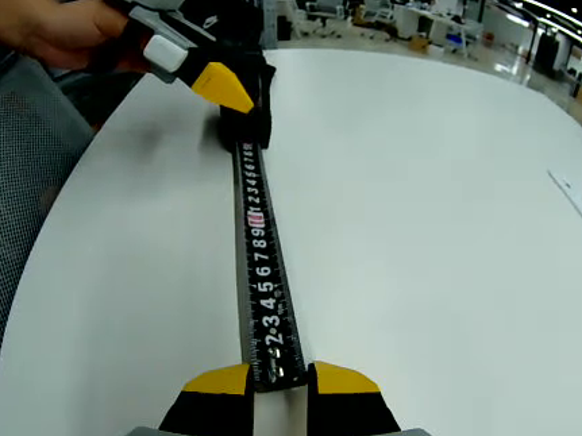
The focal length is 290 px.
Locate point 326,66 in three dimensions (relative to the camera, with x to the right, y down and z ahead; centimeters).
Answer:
(6.5, -27.1, 46.1)

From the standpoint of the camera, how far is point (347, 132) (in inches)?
11.49

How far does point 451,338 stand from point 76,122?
1.473 feet

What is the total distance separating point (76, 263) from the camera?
6.77 inches

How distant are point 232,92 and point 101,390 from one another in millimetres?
234

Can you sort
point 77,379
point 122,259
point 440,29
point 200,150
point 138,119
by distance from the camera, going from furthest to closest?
1. point 440,29
2. point 138,119
3. point 200,150
4. point 122,259
5. point 77,379

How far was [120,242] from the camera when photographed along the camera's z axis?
0.189 metres

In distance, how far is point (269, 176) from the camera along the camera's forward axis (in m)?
0.241

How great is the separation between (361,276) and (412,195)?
96 mm

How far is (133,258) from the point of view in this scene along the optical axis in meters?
0.179

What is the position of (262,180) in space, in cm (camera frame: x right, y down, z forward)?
(-2.2, -2.9, 21.9)

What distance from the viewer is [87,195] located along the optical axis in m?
0.227

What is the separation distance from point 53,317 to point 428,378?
239 millimetres

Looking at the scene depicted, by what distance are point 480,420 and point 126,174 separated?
338 millimetres

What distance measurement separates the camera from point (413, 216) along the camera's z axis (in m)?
0.206

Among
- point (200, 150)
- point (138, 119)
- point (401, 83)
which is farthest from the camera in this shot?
point (401, 83)

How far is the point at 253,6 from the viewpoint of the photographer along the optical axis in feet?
2.860

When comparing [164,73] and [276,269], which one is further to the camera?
[164,73]

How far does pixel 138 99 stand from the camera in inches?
15.23

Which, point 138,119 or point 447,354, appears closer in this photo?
point 447,354

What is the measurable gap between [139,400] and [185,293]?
0.235ft

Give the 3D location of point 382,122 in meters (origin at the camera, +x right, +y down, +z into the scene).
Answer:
(0.108, -0.113, 0.311)

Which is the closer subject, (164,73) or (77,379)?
(77,379)
